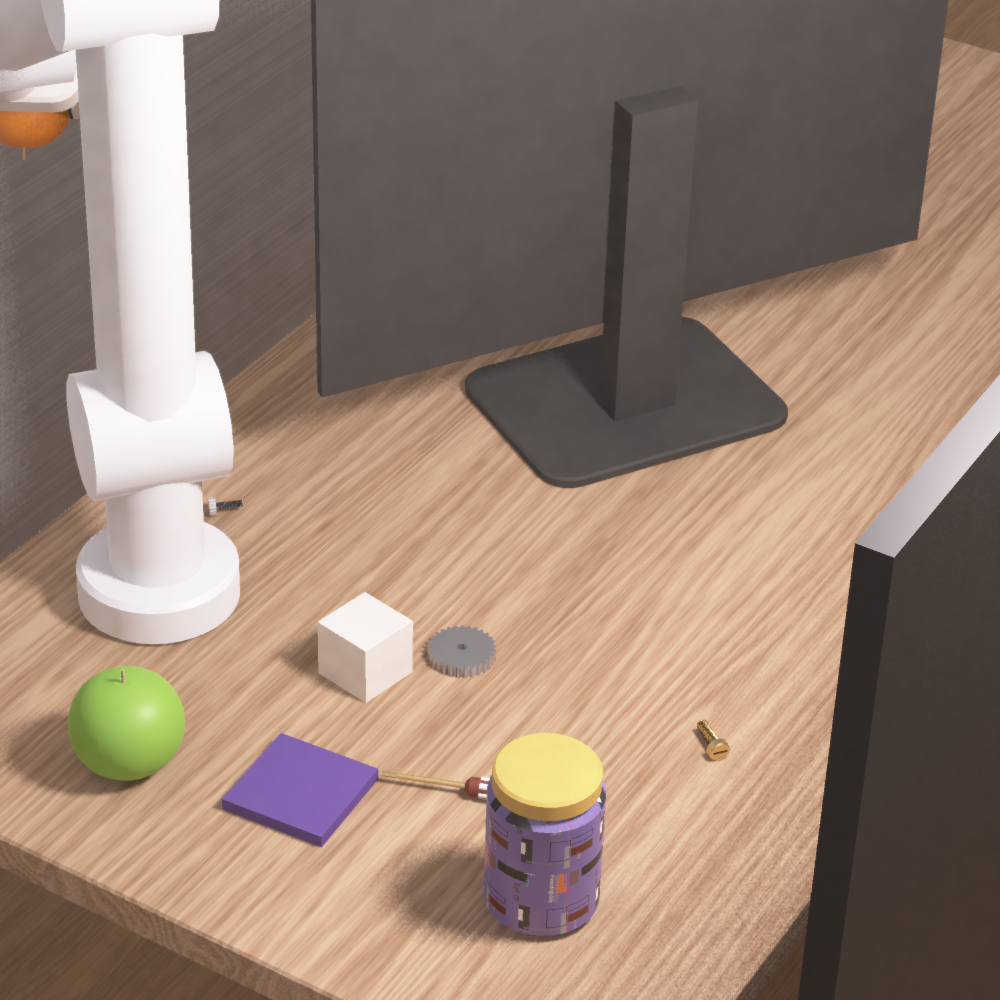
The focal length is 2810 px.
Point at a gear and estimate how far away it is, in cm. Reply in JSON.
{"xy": [462, 651], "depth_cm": 196.9}
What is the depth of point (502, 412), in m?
2.21
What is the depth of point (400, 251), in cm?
204.1
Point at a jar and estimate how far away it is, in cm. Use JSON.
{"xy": [544, 834], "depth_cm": 170.1}
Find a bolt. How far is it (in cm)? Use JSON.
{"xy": [714, 743], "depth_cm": 188.9}
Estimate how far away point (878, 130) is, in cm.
219.8
